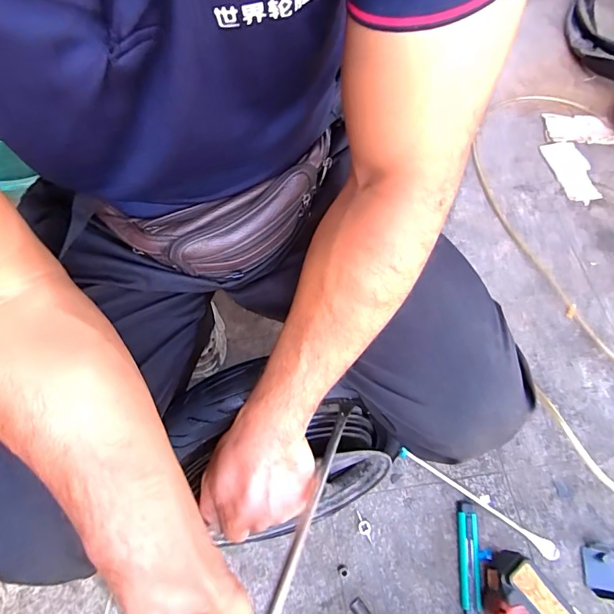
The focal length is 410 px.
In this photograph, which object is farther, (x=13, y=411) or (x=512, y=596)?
(x=512, y=596)

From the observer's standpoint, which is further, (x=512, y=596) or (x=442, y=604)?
(x=442, y=604)

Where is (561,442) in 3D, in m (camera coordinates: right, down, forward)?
(0.438, 0.233, 0.707)

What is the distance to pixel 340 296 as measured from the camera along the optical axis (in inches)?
12.19

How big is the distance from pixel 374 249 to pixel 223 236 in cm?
15.4

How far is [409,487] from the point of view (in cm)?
67.7

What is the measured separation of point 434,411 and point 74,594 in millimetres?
607

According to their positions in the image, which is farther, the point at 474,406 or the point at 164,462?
the point at 474,406

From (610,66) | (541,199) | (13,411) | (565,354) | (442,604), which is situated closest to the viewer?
(13,411)

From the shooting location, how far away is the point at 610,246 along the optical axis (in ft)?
2.940

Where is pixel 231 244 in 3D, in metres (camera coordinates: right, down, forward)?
(-0.071, -0.059, 0.386)

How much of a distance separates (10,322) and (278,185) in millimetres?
234

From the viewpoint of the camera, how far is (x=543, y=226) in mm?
921

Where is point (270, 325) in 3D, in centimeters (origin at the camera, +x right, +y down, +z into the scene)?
(-6.9, 3.6, 79.0)

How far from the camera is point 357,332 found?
0.327 meters

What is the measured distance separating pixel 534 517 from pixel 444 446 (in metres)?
0.430

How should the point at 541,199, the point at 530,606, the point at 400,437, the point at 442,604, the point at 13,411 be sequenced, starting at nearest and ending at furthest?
the point at 13,411, the point at 400,437, the point at 530,606, the point at 442,604, the point at 541,199

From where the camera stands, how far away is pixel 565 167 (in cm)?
98.9

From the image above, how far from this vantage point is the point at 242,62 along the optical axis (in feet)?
0.742

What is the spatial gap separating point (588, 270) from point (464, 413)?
70.7cm

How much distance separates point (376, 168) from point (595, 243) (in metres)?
0.860

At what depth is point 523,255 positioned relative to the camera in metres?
0.873

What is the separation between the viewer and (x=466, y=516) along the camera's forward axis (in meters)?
0.651
